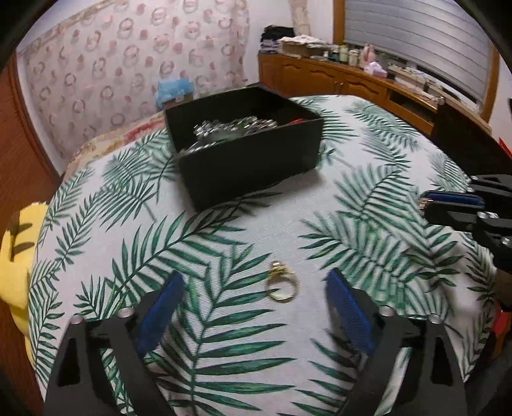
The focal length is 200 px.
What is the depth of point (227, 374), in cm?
8.7
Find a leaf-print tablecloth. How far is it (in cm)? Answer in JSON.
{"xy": [224, 230], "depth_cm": 15.1}
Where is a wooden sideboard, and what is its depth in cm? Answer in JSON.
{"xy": [352, 80], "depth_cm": 101.3}
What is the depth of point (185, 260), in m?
0.136
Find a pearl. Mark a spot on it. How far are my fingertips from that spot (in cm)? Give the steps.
Where the fingertips would meet: at (255, 269), depth ≈ 13.1 cm
Pearl: at (281, 283), depth ≈ 12.3 cm
Forward = object depth - fingertip depth = 12.3 - 13.1 = -0.8 cm
Right of the fingertips ≈ 1.7 cm
Down from the fingertips ≈ 0.8 cm
Total distance = √(forward² + right² + down²) = √((-0.8)² + 1.7² + 0.8²) = 2.0 cm
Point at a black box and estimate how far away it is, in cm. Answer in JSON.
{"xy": [249, 166], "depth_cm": 15.0}
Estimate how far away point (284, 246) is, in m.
0.140
